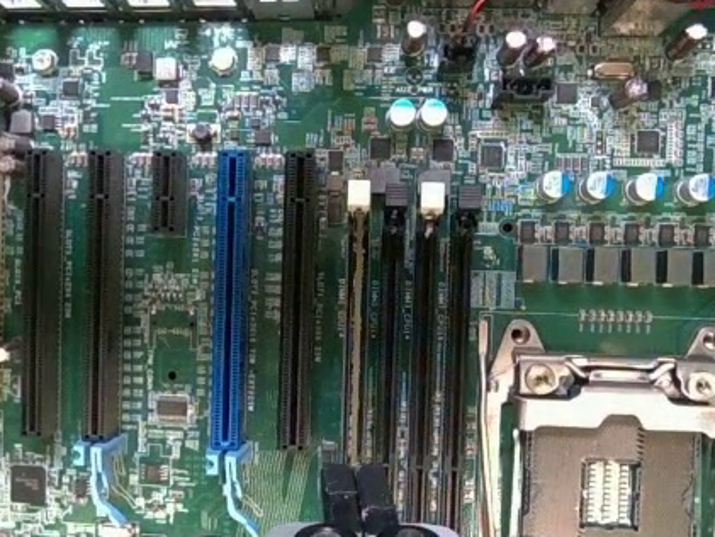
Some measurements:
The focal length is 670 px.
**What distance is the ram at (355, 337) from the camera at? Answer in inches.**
Approx. 8.0 inches

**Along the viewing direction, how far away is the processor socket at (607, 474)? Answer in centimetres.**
Approx. 20.3 centimetres

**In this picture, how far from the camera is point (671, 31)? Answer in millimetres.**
Approx. 208 millimetres

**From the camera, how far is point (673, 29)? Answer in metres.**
Approx. 0.208 metres

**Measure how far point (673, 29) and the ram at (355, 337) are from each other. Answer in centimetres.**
Approx. 13.1 centimetres

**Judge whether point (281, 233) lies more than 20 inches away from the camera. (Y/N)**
N

